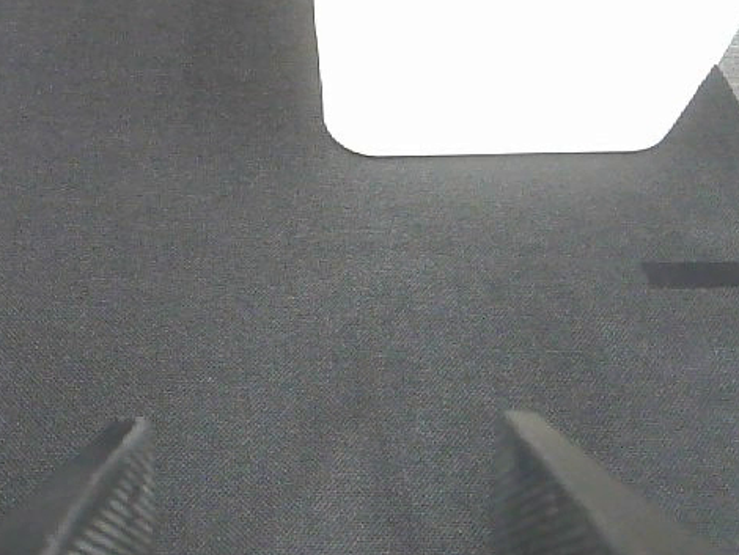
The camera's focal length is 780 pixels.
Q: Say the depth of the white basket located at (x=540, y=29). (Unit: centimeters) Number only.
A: 38.7
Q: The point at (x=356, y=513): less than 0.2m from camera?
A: no
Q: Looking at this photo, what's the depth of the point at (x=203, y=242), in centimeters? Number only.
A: 43.0
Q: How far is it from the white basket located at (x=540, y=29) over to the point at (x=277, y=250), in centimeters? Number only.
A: 17.5
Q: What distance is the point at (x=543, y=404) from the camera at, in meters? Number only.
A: 0.390
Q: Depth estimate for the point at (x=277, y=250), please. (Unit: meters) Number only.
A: 0.432
